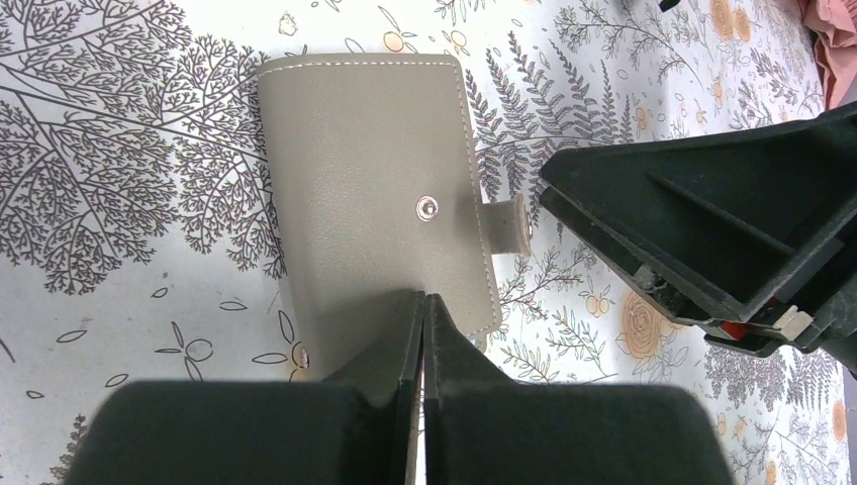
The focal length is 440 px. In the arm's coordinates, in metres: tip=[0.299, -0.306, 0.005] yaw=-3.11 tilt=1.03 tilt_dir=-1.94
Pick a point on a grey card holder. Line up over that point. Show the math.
Grey card holder: pixel (385, 226)
Where the gripper would land: (402, 298)
Offset right in the image ~ -0.014 m
Offset up in the image ~ 0.025 m
Image right, in the arm's axes = (cos(yaw), sin(yaw)) = (cos(-3.11), sin(-3.11)) = (-1.000, -0.032)
Image up, in the arm's axes = (-sin(yaw), cos(yaw)) = (0.032, -1.000)
Move = offset right * image right + offset up * image up = -0.014 * (-1.000, -0.032) + 0.025 * (0.032, -1.000) = (0.015, -0.025) m
New position = tip + move = (0.299, -0.306) + (0.015, -0.025) = (0.314, -0.331) m
Distance to move = sqrt(0.015**2 + (-0.025)**2) = 0.029 m
Lined up to begin with (within 0.02 m)? 0.029 >= 0.02, so no
